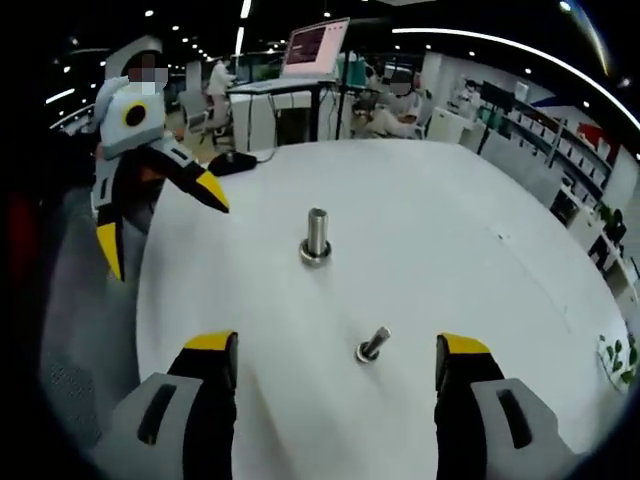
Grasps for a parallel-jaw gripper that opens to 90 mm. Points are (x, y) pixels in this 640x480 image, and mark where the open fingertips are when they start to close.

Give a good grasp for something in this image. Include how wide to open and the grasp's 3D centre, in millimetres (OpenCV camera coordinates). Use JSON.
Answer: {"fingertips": [[349, 356], [395, 333]], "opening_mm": 44, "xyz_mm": [37, 81, 153]}

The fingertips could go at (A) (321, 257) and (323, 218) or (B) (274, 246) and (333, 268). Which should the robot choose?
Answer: A

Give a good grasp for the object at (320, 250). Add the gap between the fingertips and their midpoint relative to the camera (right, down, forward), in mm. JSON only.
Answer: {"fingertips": [[298, 233], [336, 238]], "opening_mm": 41, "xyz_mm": [-11, -9, 224]}

